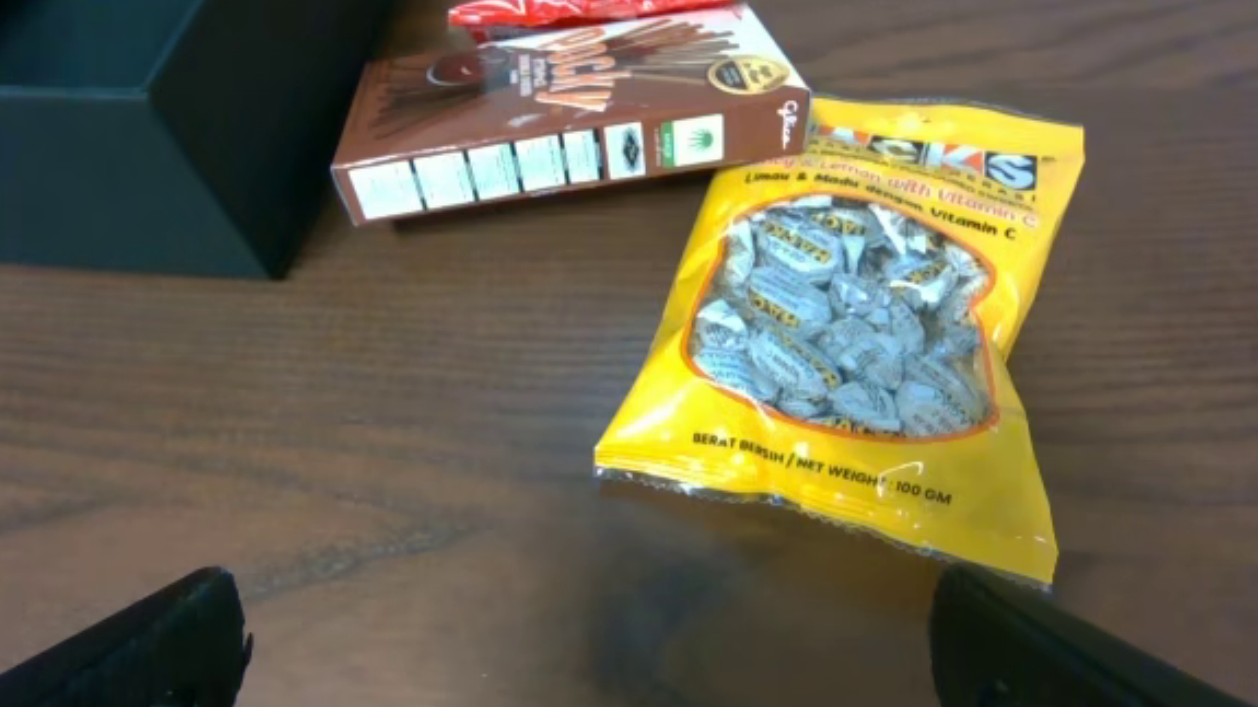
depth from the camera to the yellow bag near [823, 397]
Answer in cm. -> About 17.9 cm
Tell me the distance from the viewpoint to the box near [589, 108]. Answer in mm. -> About 218 mm
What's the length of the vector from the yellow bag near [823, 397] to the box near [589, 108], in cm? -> About 11.2 cm
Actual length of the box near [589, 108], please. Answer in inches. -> About 5.6 in
